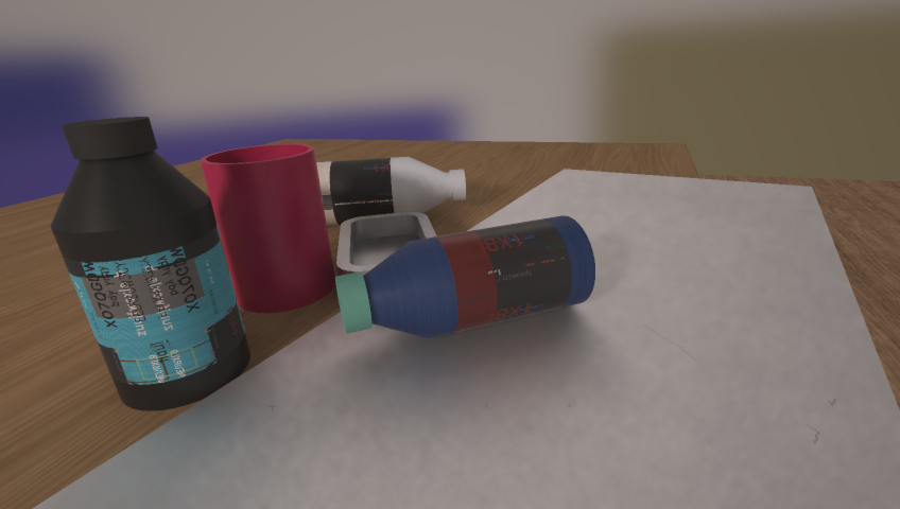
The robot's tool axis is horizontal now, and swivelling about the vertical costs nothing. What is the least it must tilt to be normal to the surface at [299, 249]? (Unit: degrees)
0
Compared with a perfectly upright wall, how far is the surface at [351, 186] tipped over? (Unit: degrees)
25
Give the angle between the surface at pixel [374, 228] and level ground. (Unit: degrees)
90
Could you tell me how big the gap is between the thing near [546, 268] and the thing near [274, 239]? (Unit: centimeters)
5.2
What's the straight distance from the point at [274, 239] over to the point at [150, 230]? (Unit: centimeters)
9.1
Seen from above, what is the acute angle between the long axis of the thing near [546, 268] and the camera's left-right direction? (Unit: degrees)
19
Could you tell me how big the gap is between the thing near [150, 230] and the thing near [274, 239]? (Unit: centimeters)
3.0
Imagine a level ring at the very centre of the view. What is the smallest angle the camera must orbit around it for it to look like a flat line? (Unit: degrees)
23
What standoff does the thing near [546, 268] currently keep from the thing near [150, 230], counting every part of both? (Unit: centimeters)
5.0
